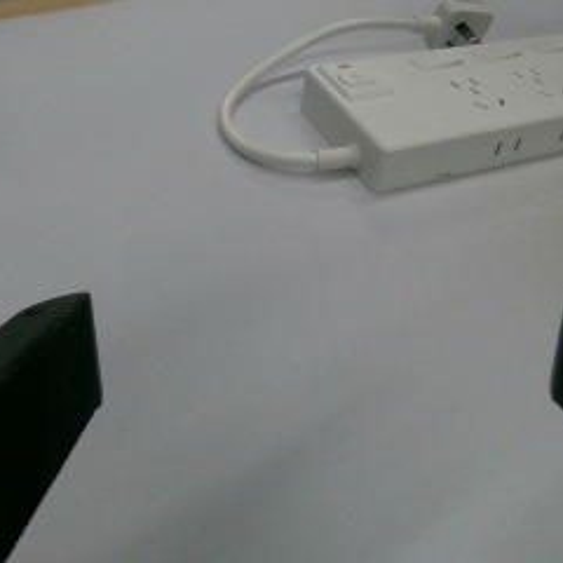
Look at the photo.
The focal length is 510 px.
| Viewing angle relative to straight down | 42° |
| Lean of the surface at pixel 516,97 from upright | 89° |
